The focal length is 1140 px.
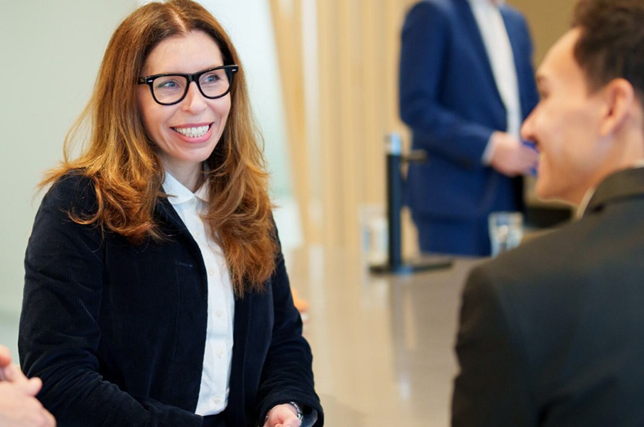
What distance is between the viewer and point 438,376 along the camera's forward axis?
7.37 ft

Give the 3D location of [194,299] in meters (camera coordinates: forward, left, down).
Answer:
(2.00, 0.22, 0.15)

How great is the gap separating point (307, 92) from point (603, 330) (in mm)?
4754

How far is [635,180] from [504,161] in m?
2.54

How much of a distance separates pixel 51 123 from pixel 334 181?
1.61 meters

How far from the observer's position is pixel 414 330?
267 cm

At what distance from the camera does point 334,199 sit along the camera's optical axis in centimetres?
604

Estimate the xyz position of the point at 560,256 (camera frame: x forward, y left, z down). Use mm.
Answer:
(1316, -275, 49)

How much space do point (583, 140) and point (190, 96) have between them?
829mm

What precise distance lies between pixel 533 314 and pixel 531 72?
3333 mm

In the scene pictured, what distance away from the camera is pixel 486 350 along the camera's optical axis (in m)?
1.31

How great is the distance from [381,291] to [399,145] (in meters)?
0.46

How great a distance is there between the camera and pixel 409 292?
3149mm

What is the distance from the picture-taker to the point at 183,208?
2103mm

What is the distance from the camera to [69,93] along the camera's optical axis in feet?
16.8

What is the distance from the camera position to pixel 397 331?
8.74 ft

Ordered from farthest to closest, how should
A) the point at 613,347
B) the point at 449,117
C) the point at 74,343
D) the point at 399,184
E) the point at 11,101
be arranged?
the point at 11,101 > the point at 449,117 > the point at 399,184 > the point at 74,343 > the point at 613,347

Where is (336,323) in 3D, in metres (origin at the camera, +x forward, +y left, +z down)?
(2.78, -0.04, 0.27)

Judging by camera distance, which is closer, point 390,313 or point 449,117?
point 390,313

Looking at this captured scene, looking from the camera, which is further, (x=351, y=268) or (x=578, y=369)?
(x=351, y=268)

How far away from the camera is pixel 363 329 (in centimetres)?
270

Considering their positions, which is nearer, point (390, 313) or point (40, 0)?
point (390, 313)

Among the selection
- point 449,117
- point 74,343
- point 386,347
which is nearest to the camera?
point 74,343
